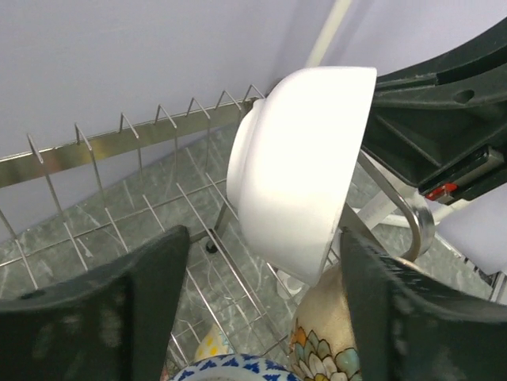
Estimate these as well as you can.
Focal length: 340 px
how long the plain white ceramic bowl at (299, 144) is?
8.5 cm
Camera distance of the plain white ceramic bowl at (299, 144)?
12.8 cm
